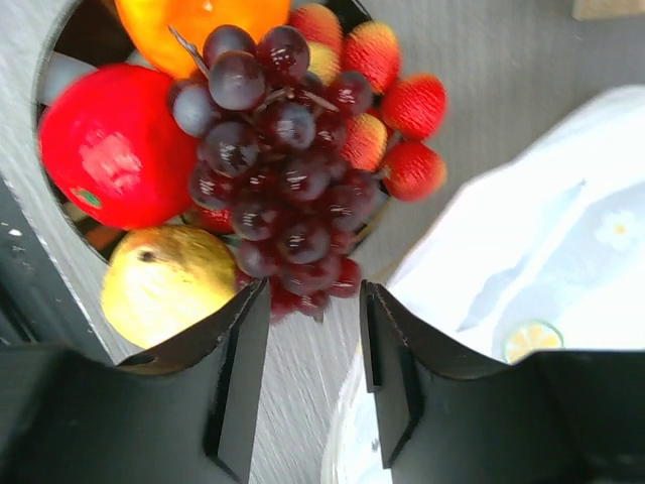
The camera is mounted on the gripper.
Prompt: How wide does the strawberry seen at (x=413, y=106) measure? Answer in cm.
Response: 3.5 cm, roughly.

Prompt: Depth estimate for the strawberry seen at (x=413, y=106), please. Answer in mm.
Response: Its depth is about 224 mm.

